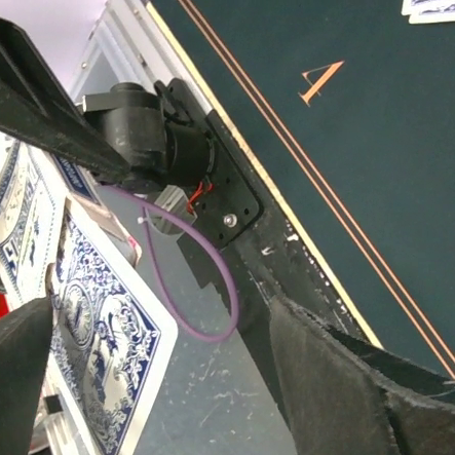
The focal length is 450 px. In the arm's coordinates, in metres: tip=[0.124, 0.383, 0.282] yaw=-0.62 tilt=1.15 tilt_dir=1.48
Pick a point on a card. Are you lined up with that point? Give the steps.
Card: pixel (114, 335)
Where the gripper would land if it went straight down: (157, 330)
Offset right in the image ≈ 0.012 m, ignoring height (the point only appears left of the landing spot because of the viewpoint)
Offset up in the image ≈ 0.002 m
Image right, in the arm's axes = (cos(yaw), sin(yaw)) = (cos(-0.62), sin(-0.62)) = (0.814, -0.581)
Image up, in the arm's axes = (-sin(yaw), cos(yaw)) = (0.581, 0.814)
Move = offset right * image right + offset up * image up = 0.012 * (0.814, -0.581) + 0.002 * (0.581, 0.814) = (0.011, -0.005) m
Goal = tip + move = (0.124, 0.383) + (0.011, -0.005) = (0.135, 0.378) m
Length of the move = sqrt(0.011^2 + (-0.005)^2) = 0.012 m
Lined up (within 0.02 m)? 0.012 < 0.02, so yes
